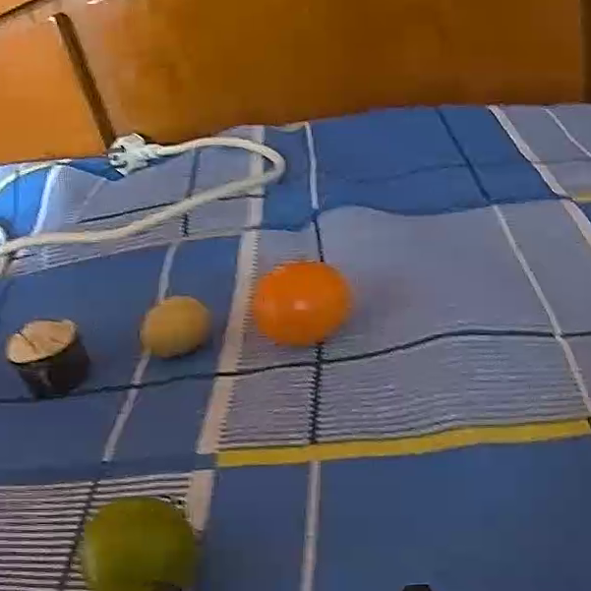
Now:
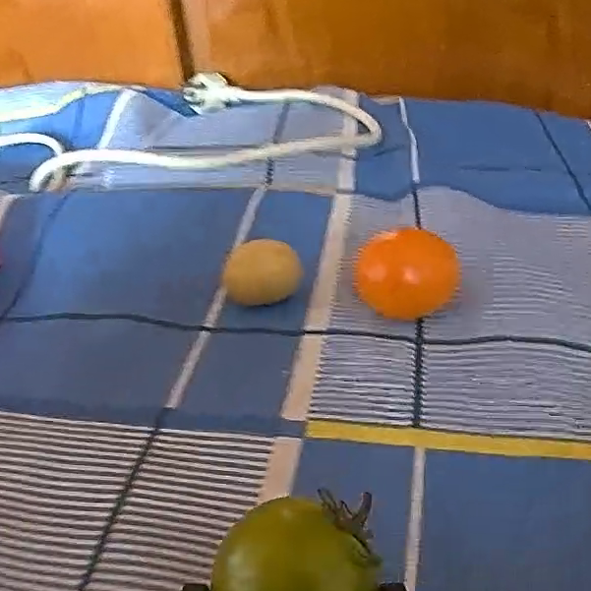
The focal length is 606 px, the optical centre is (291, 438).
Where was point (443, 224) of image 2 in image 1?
[343, 244]
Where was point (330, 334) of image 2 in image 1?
[238, 371]
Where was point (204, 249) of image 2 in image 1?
[129, 311]
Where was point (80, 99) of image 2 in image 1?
[14, 181]
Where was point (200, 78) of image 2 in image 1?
[119, 141]
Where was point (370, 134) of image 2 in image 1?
[274, 168]
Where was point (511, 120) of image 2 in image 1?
[413, 123]
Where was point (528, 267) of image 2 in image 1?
[424, 270]
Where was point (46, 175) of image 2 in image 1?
out of view
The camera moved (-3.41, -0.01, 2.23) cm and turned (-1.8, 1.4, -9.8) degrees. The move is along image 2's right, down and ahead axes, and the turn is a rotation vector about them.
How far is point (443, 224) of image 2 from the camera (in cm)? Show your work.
Same point in image 1: (343, 244)
Lens distortion: too large to triangulate
Depth: about 25.5 cm
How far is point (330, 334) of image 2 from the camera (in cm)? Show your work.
Same point in image 1: (238, 371)
Lens distortion: small
Corrected for the turn = (238, 371) rotated by (1.8, -1.4, 9.8) degrees = (237, 342)
Parallax in x = 237 - 330 = -93 px
Pixels from centre = 237 - 291 = -54 px
Depth = (focal length * move right - pixels from centre * move ahead) / parallax = (606 * (-3.41) - (-54) * 2.23) / (-93) = (-2066.46 - (-120.42)) / (-93) = -1946.04 / (-93) = 20.9 cm
